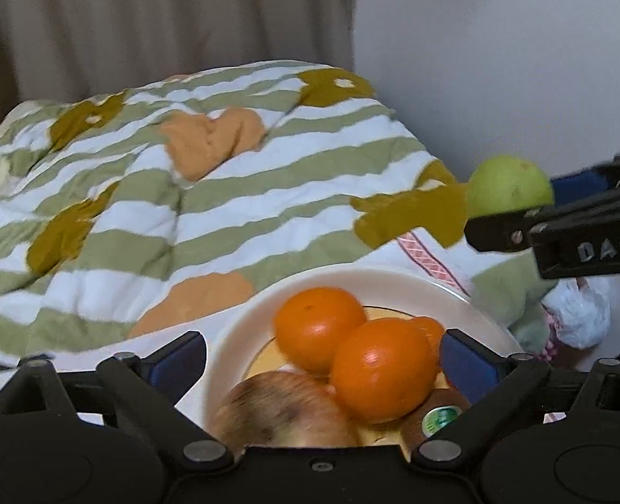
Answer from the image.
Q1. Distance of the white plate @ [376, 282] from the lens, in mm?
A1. Around 281 mm

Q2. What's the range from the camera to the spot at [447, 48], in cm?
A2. Around 79.1 cm

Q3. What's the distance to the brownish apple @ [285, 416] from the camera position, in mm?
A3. Around 175 mm

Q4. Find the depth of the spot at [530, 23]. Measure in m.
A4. Around 0.556 m

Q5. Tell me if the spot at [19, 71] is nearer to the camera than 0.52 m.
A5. No

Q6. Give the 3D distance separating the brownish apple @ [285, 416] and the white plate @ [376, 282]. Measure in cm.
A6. Around 13.3 cm

